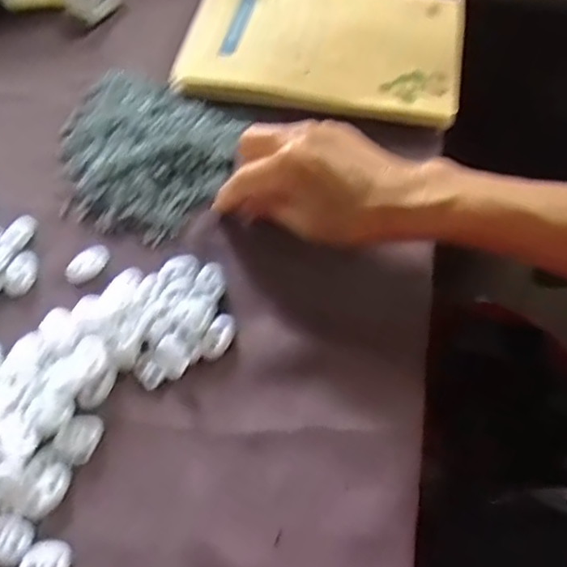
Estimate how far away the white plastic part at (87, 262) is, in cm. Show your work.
Edges: (66, 279), (108, 251)
Actual size ≈ 3.1 cm
Size in the image = √((108 - 66)² + (279 - 251)²) = 50 px
Focal length ≈ 630 px
Depth = focal length · actual size / size in the image = 630 · 3.1 / 50 = 39.1 cm
